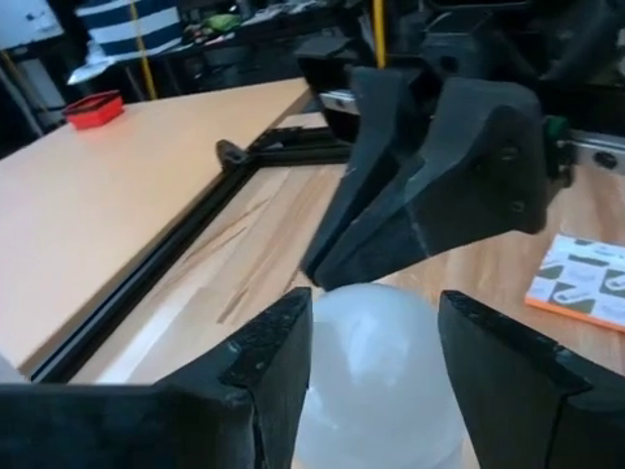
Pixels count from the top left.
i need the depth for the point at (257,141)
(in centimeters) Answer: 60.5 cm
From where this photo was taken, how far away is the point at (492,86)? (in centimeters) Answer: 12.6 cm
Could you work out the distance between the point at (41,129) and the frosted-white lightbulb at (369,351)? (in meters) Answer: 4.680 m
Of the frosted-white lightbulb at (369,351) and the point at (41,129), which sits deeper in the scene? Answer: the point at (41,129)
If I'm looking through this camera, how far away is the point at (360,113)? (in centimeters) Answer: 16.9 cm
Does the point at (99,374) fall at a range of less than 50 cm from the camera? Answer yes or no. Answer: yes
